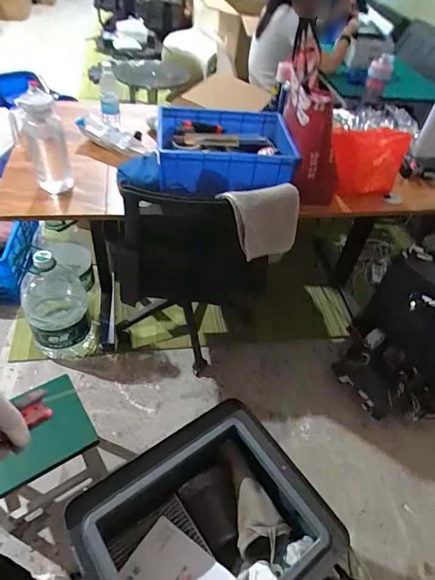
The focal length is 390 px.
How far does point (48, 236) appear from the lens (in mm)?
1733

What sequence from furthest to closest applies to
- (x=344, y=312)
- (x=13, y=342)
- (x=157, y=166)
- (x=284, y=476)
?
(x=344, y=312)
(x=13, y=342)
(x=157, y=166)
(x=284, y=476)

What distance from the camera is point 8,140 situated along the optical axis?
7.852ft

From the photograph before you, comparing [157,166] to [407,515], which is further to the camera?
[407,515]

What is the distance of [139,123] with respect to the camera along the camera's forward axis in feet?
4.44

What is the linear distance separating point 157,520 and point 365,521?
76.8 centimetres

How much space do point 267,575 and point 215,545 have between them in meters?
0.13

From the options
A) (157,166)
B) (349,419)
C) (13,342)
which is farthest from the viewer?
(13,342)

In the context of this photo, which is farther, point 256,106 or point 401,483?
point 256,106

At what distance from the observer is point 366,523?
4.021 feet

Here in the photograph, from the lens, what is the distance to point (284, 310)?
1.98 meters

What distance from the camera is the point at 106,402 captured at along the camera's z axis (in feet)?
4.74

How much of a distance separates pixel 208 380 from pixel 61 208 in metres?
0.84

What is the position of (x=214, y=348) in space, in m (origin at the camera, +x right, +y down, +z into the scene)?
(-0.014, 0.245, 1.643)

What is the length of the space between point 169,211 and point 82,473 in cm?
87.3

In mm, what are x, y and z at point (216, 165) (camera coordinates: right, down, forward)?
(-3, -351, 1093)

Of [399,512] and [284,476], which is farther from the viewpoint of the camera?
[399,512]

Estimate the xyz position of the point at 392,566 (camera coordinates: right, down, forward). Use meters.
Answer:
(0.519, 0.820, 1.154)

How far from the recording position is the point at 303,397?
1.56 m

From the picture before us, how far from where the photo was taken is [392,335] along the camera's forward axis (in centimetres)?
143.4

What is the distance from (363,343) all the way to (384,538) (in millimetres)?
637

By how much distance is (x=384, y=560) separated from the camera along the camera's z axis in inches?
45.70

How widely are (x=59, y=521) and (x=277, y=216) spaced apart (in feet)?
3.54
